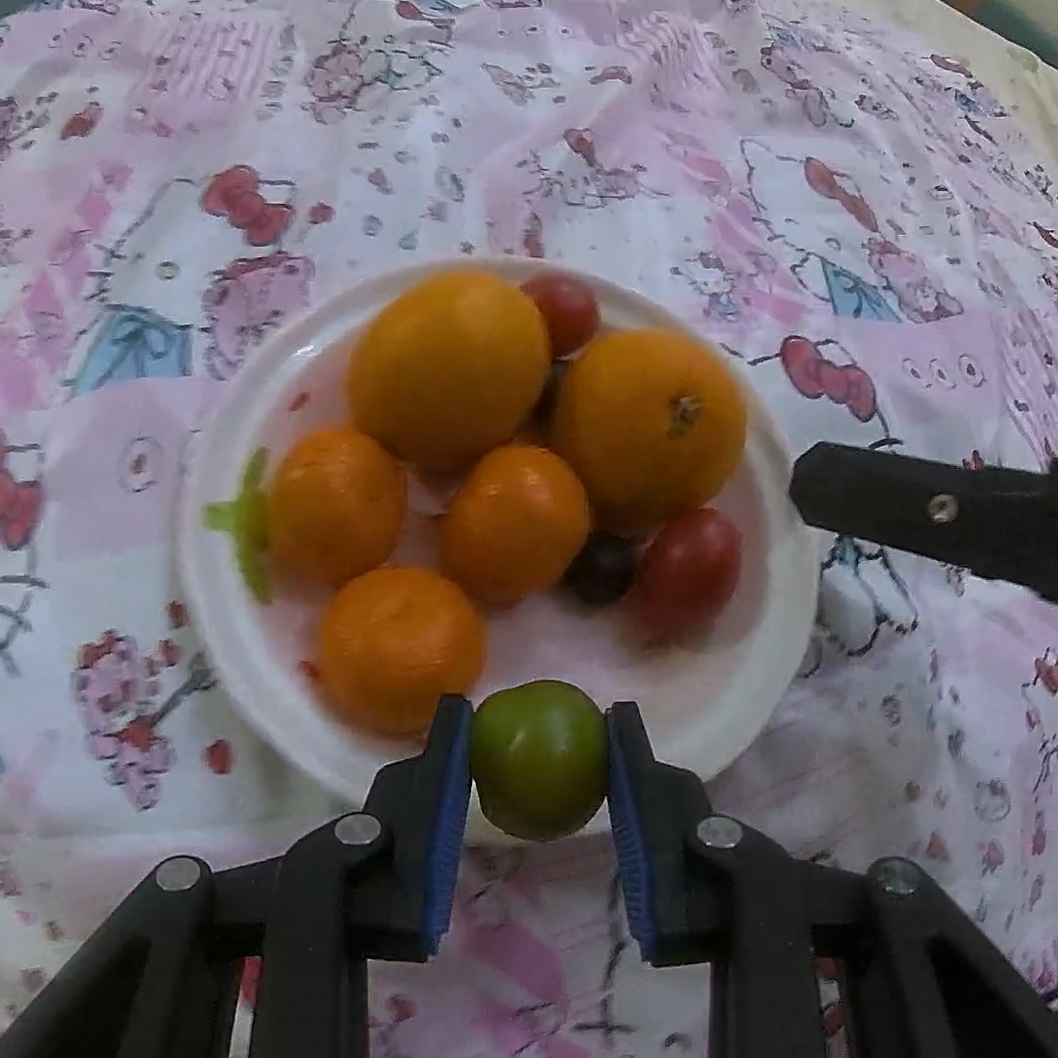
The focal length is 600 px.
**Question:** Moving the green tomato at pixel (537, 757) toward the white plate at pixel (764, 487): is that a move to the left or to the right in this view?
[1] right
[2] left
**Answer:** [1] right

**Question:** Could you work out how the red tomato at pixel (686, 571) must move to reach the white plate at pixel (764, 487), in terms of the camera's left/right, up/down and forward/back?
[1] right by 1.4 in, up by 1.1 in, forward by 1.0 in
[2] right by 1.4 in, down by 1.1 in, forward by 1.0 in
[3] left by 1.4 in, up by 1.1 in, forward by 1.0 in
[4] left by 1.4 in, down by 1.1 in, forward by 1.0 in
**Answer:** [1] right by 1.4 in, up by 1.1 in, forward by 1.0 in

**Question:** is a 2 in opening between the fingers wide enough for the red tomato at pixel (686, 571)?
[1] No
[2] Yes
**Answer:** [2] Yes

